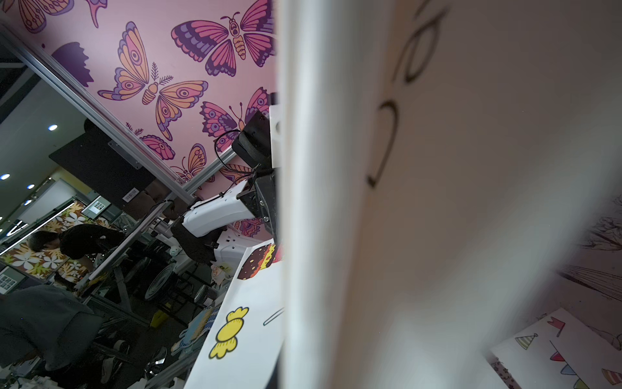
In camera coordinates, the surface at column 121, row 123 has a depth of 0.631 m.
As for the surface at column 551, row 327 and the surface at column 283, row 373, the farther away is the surface at column 551, row 327.
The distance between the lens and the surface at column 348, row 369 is 0.068 m.
